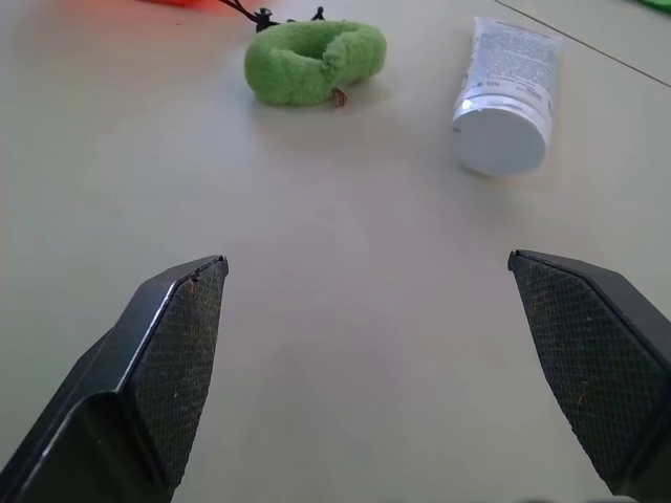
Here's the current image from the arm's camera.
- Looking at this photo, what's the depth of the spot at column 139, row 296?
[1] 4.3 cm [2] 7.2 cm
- [2]
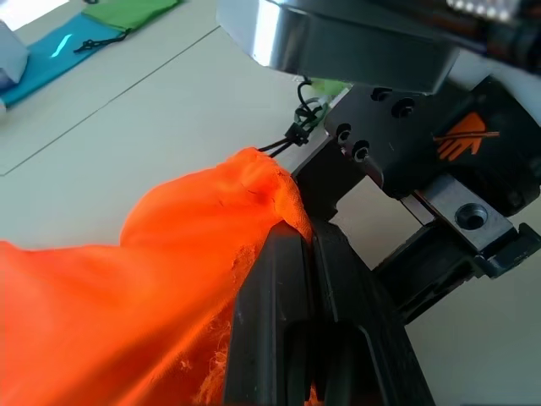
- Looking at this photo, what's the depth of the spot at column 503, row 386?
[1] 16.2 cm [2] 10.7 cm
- [2]
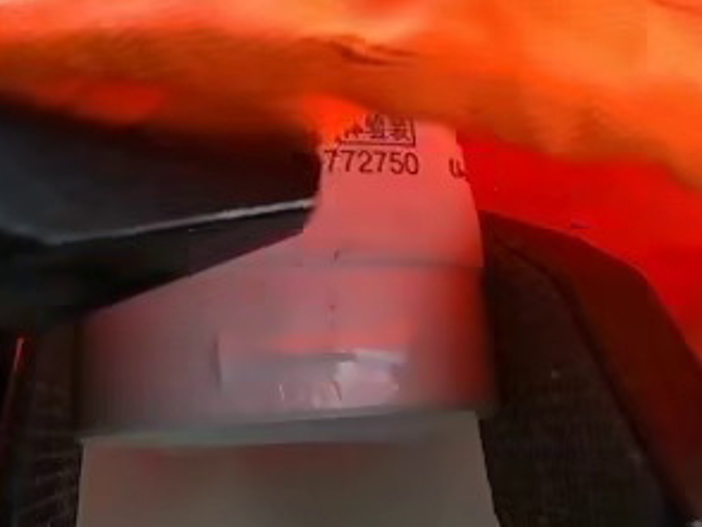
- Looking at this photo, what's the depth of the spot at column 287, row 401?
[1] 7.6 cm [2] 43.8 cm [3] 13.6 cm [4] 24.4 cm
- [1]
